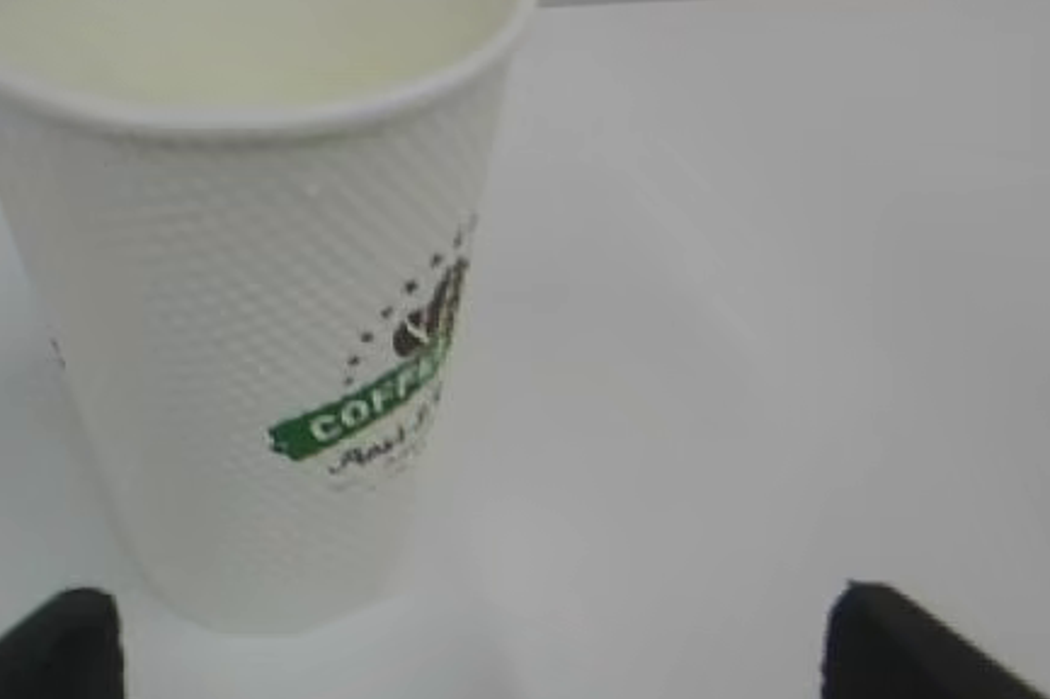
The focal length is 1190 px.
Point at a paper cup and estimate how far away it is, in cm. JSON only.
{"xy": [229, 71], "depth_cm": 22.0}
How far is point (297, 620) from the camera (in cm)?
22.2
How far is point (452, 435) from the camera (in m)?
0.268
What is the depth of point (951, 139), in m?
0.382
